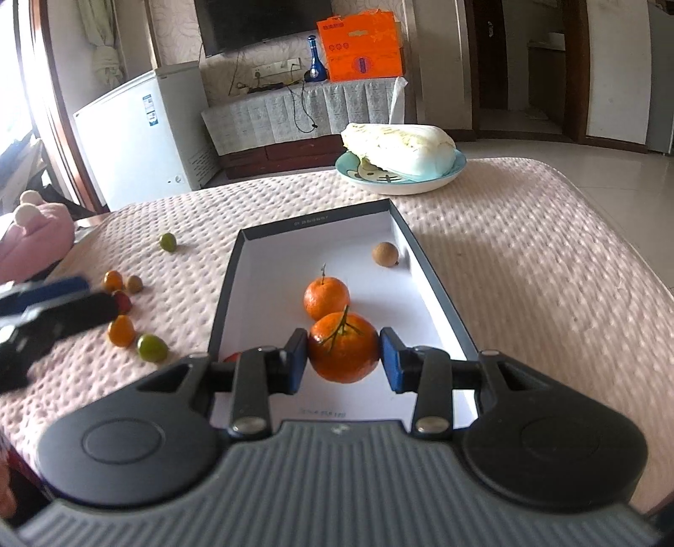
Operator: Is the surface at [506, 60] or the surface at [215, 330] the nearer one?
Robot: surface at [215, 330]
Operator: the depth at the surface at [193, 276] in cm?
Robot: 35.3
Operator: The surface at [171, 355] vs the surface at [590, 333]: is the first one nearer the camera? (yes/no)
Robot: no
